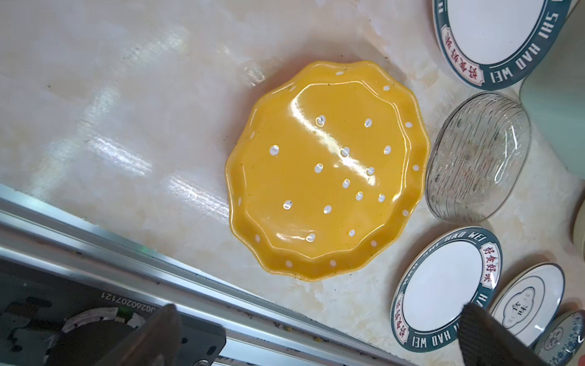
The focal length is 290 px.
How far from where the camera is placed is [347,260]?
306 mm

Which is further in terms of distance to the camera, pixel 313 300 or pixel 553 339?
pixel 553 339

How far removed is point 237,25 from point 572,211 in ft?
1.839

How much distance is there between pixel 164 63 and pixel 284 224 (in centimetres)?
16.0

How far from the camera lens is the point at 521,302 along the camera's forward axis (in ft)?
1.520

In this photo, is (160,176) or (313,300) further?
(313,300)

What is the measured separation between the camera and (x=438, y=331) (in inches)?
16.11

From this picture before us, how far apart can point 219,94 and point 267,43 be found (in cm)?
5.3

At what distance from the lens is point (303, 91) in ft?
0.757

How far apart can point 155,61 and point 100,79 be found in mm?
36

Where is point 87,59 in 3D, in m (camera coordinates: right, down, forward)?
(-0.134, -0.077, 0.197)

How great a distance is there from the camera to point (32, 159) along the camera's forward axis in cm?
21.3

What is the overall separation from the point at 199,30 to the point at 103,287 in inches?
8.29

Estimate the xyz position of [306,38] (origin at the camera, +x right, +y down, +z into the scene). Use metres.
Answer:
(0.012, -0.111, 0.227)

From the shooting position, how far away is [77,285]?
10.06 inches

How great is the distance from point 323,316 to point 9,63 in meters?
0.340

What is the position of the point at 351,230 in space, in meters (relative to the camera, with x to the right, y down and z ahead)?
(0.064, 0.046, 0.304)

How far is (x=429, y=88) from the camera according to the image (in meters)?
0.276

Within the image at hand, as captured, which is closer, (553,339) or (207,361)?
(207,361)

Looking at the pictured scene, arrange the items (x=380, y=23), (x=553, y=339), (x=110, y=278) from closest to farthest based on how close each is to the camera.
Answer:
1. (x=380, y=23)
2. (x=110, y=278)
3. (x=553, y=339)

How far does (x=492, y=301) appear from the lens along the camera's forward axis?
0.439 meters

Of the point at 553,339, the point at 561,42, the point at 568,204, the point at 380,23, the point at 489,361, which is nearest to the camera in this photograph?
the point at 489,361

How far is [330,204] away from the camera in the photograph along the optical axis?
0.284 m
